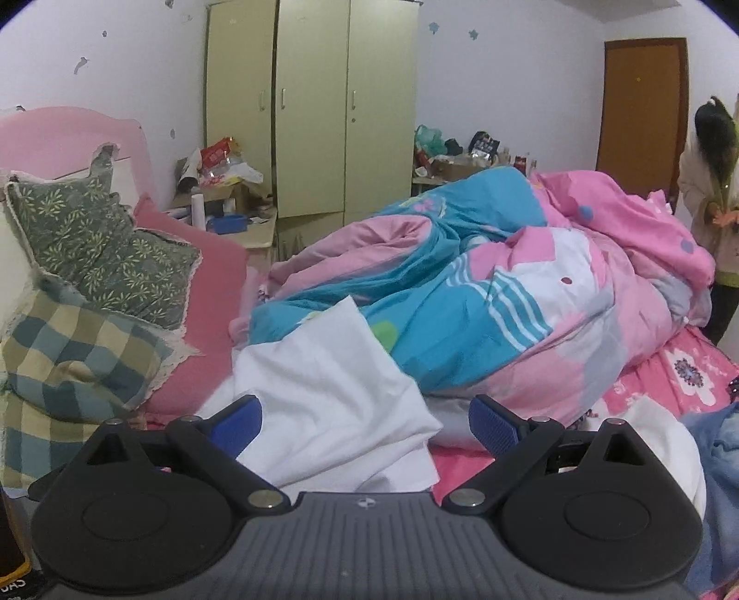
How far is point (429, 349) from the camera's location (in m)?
0.395

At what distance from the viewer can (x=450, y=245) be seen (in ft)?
1.644

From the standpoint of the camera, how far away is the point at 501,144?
181.6 cm

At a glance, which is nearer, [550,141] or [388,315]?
[388,315]

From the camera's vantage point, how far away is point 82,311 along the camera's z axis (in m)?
0.365

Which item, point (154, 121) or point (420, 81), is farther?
point (420, 81)

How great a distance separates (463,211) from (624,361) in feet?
1.529

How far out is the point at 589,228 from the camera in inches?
29.22

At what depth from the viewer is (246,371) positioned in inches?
12.71

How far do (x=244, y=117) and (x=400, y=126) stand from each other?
701 mm

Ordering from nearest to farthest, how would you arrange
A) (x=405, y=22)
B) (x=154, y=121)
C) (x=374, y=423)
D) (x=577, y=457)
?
(x=577, y=457), (x=374, y=423), (x=154, y=121), (x=405, y=22)

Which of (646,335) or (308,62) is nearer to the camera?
(646,335)

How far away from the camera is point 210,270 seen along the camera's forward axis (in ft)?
2.244

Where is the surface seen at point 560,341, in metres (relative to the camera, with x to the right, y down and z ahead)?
(0.261, 0.032, 0.419)

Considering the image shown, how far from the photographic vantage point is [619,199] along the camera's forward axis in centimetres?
68.6

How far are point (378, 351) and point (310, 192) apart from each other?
134.8 cm

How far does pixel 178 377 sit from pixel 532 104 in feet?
7.546

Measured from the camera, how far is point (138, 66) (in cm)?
62.3

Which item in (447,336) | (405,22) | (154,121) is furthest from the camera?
(405,22)

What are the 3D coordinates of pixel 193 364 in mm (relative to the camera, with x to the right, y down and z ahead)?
(-261, 70, 467)

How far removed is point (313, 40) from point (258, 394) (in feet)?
4.865

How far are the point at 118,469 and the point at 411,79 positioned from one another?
65.15 inches

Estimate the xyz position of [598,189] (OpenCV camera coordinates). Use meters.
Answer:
(0.618, -0.346, 0.729)
